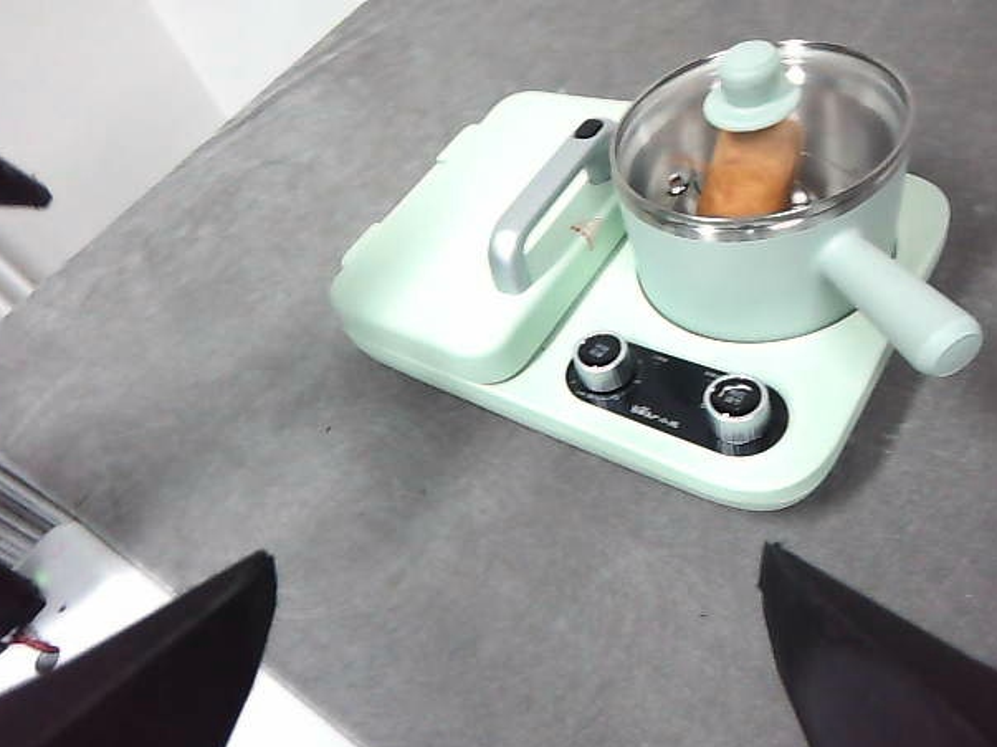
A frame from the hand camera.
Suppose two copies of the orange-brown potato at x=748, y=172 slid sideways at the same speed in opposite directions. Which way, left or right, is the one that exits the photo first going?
Right.
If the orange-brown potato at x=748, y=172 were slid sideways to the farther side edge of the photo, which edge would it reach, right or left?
Left.
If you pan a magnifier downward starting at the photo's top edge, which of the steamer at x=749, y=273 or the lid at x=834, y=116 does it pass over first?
The lid.
